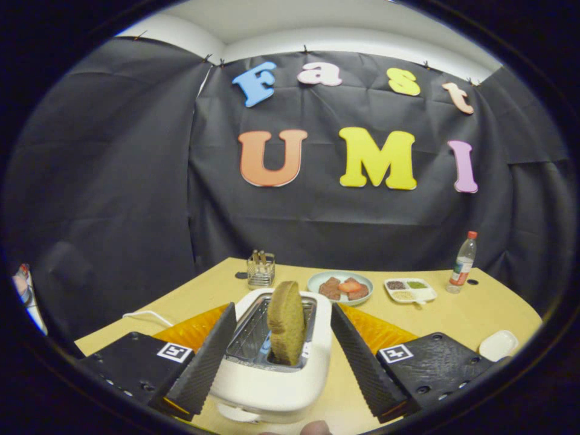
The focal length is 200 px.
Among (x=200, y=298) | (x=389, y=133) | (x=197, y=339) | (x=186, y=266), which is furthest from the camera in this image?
(x=186, y=266)

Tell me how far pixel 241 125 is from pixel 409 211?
0.906 metres

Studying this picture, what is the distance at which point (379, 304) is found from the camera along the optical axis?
445mm

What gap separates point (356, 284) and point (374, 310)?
0.132 meters

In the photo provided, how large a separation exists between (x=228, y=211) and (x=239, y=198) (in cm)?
8.3

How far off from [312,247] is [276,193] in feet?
1.019

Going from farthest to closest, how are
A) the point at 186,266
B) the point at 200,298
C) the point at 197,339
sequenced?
the point at 186,266
the point at 200,298
the point at 197,339

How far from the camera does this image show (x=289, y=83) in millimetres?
773

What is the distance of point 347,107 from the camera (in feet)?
2.467

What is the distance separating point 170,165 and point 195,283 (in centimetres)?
55.4

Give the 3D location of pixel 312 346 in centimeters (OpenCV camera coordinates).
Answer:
(2.0, 13.3, 13.7)

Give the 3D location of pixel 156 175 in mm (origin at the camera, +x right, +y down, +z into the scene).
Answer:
(-535, -196, 625)

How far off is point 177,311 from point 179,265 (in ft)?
1.421

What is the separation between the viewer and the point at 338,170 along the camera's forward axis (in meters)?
0.806

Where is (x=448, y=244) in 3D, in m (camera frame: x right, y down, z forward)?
(0.782, 0.150, 0.709)

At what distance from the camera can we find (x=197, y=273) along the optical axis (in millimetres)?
890

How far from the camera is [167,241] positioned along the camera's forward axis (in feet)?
2.298

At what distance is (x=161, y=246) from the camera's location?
670 millimetres

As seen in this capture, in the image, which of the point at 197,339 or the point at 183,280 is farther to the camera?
the point at 183,280

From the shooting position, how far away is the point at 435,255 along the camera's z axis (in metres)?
0.732

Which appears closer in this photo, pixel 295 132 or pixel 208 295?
pixel 208 295

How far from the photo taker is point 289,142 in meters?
0.824
